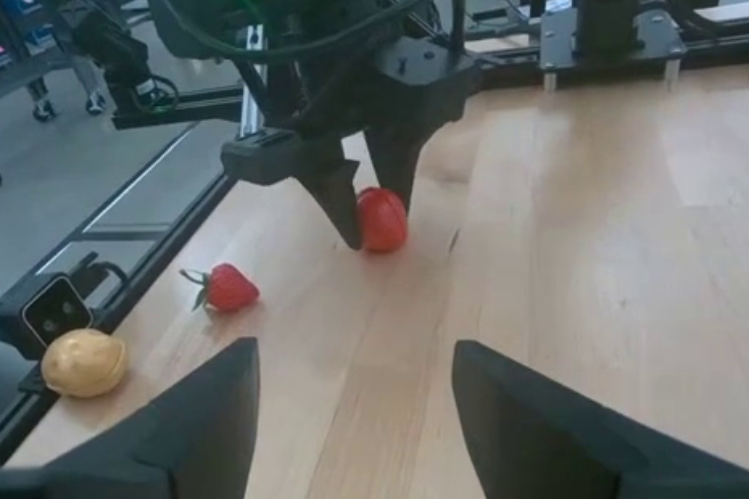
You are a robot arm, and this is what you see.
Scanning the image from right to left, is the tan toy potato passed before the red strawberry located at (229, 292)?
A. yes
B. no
B.
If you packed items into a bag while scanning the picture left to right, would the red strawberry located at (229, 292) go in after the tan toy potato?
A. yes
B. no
A.
